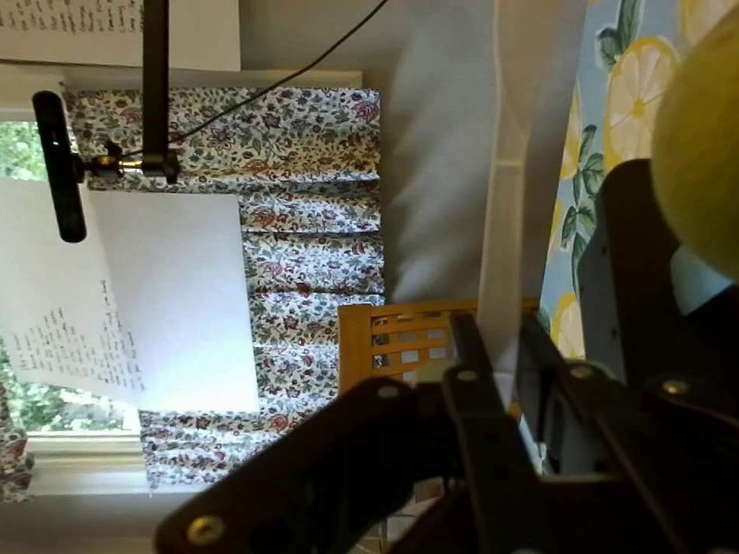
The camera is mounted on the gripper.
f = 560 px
Operator: Find the distance between the thin white plastic utensil @ x=506, y=191 and the camera. Reply in plain English.
Robot: Somewhere near 0.15 m.
Operator: What's the distance to the spot at x=227, y=76 from the camera position? Reply in plain English.
Robot: That's 1.25 m.
Operator: How far from the camera would you say the spot at x=386, y=123 is? Reply in plain English.
Robot: I'd estimate 1.35 m.
Operator: Which is at less depth: the spot at x=173, y=415 or the spot at x=582, y=275? Reply in plain English.
Robot: The spot at x=582, y=275, I think.
